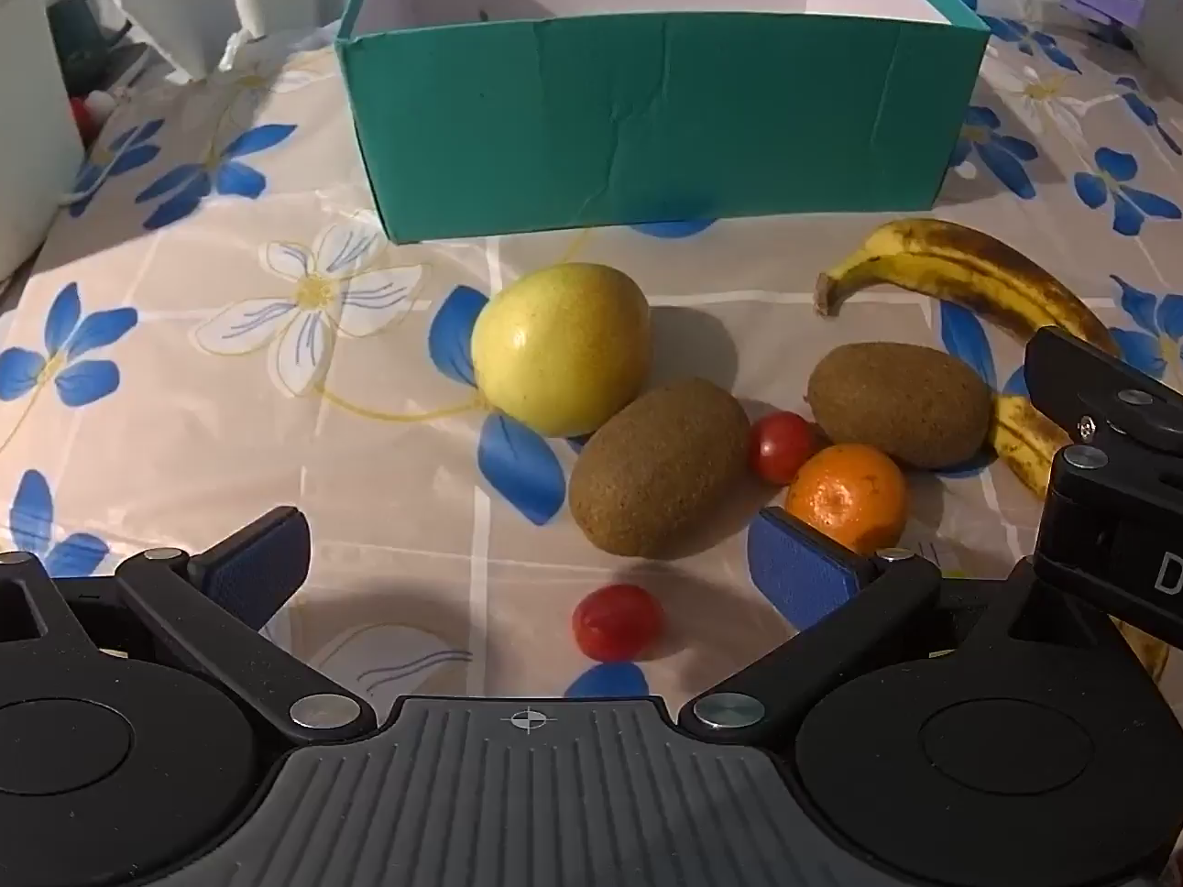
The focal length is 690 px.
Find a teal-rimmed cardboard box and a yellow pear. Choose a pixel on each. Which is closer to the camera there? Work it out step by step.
Teal-rimmed cardboard box: pixel (613, 53), depth ≈ 24.5 cm
Yellow pear: pixel (562, 343), depth ≈ 21.6 cm
Depths: 21.6 < 24.5
Closer to the camera: yellow pear
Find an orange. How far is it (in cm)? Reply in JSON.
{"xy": [847, 492], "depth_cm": 19.1}
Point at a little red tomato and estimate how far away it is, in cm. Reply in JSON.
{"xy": [618, 620], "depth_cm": 19.1}
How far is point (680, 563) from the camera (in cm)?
21.8
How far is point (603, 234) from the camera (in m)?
0.311
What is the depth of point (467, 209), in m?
0.306
